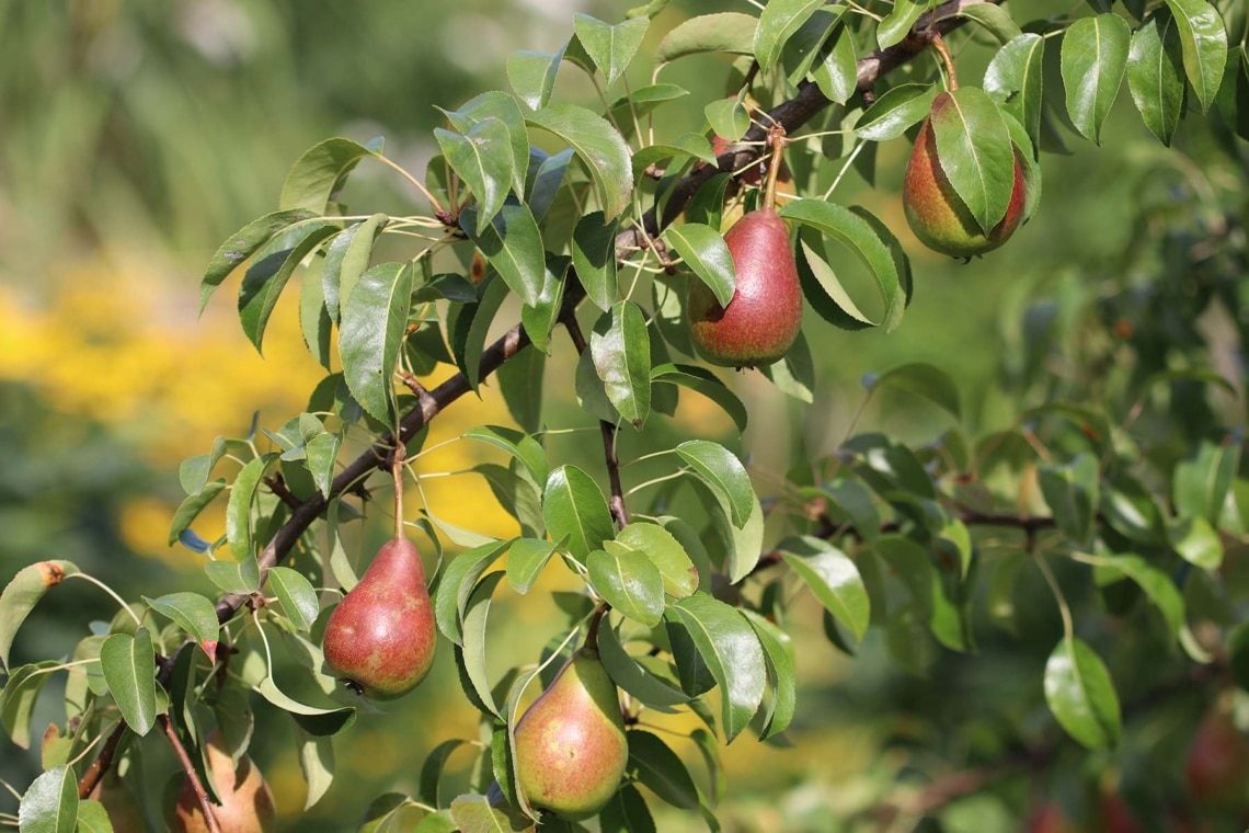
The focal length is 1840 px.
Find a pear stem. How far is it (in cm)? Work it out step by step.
Pixel: (774, 164)
Edge pixels: (768, 209), (778, 123)
Span in the image = √((778 - 768)² + (209 - 123)²) = 87 px
Actual span ≈ 4.5 cm
Distance = focal length × actual span / span in the image = 1840 × 4.5 / 87 = 95.2 cm
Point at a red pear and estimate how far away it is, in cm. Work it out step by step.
Pixel: (384, 626)
Edge pixels: (367, 696), (403, 537)
Span in the image = √((403 - 367)² + (696 - 537)²) = 163 px
Actual span ≈ 8.0 cm
Distance = focal length × actual span / span in the image = 1840 × 8.0 / 163 = 90.3 cm
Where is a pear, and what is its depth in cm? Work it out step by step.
Pixel: (573, 741)
Edge pixels: (561, 816), (587, 648)
Span in the image = √((587 - 561)² + (816 - 648)²) = 170 px
Actual span ≈ 8.3 cm
Distance = focal length × actual span / span in the image = 1840 × 8.3 / 170 = 89.8 cm
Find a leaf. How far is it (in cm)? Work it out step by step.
Pixel: (375, 334)
Edge pixels: (365, 410), (385, 263)
Span in the image = √((385 - 365)² + (410 - 263)²) = 148 px
Actual span ≈ 7.1 cm
Distance = focal length × actual span / span in the image = 1840 × 7.1 / 148 = 88.3 cm
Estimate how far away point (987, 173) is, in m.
0.905
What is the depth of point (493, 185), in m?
0.848
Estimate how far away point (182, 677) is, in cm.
96.6
